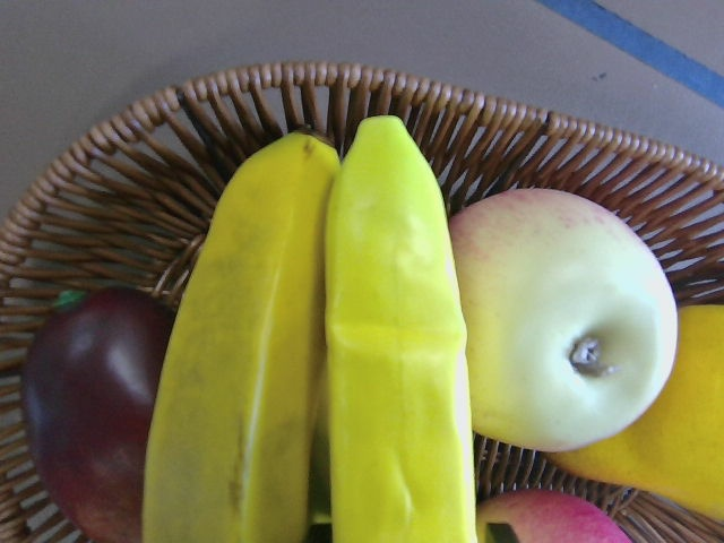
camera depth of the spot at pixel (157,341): 16 centimetres
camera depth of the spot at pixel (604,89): 20 centimetres
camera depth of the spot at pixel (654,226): 19 centimetres
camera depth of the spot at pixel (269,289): 12 centimetres
